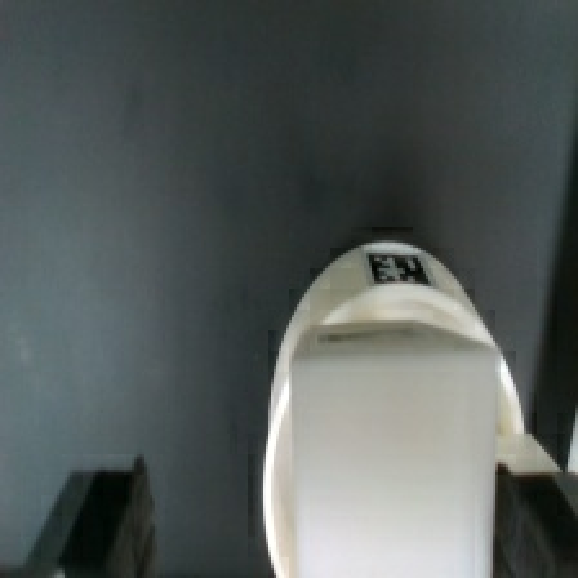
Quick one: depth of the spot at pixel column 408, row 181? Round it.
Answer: 0.17 m.
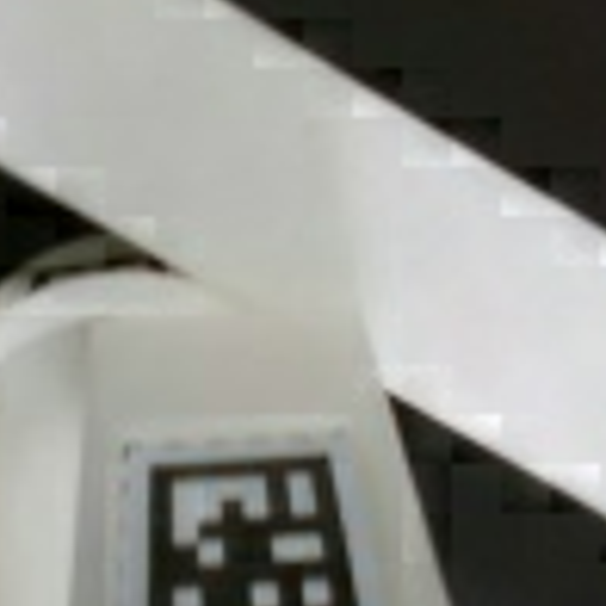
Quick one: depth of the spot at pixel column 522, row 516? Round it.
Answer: 0.17 m.
